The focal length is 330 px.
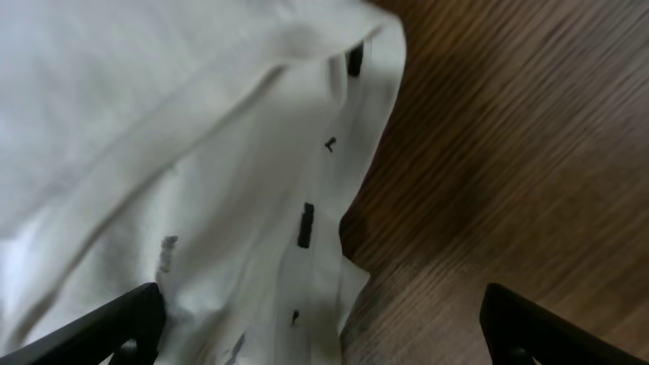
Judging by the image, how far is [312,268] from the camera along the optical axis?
0.413 ft

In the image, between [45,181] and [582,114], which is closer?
[582,114]

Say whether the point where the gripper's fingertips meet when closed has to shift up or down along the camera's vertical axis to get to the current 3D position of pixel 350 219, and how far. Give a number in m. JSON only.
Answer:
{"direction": "up", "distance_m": 0.020}

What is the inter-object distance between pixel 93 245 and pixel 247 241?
65 millimetres

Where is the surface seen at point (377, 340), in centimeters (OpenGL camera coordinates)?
(2.1, -6.3, -13.2)

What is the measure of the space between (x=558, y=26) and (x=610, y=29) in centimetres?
1.6

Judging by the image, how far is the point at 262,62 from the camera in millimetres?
112

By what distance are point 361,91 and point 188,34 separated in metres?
0.065

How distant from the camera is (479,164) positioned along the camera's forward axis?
0.376 feet

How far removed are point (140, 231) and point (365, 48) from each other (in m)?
0.108

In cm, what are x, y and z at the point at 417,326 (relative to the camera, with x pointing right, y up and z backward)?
(3.6, -5.6, -12.8)

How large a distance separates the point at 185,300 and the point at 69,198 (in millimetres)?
64

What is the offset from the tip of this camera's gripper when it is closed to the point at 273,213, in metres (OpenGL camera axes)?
(-0.018, 0.023, -0.026)

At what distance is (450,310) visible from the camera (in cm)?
12.5

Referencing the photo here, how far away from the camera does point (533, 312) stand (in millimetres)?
74

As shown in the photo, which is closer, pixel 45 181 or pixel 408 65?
pixel 408 65

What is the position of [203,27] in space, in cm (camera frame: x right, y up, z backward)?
(-4.3, 5.5, -11.6)

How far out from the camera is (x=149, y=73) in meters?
0.121

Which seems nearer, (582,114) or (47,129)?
(582,114)

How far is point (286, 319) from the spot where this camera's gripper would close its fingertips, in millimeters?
42

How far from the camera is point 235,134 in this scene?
116 millimetres

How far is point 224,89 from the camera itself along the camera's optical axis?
0.115 meters

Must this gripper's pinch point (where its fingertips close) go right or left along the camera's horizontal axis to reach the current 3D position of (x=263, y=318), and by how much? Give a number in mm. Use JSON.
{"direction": "left", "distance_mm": 23}

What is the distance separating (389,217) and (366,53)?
5.8 centimetres

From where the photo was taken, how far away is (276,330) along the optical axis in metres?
0.129
